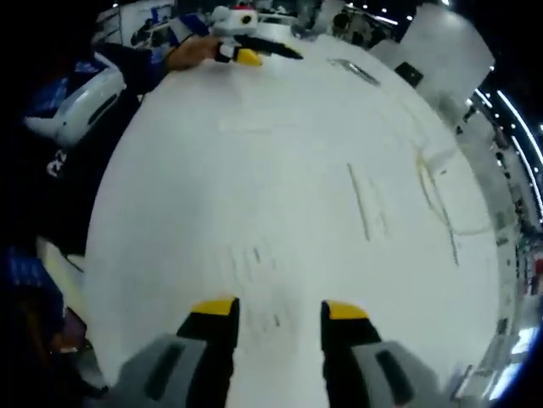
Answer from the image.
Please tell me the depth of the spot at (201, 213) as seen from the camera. About 16.3cm
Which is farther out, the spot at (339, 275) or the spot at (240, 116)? The spot at (240, 116)
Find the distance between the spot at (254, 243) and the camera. About 16.2cm
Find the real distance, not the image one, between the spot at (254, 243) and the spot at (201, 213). About 5.9cm
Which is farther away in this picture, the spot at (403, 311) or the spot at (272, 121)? The spot at (272, 121)
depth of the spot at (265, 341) About 13.0cm
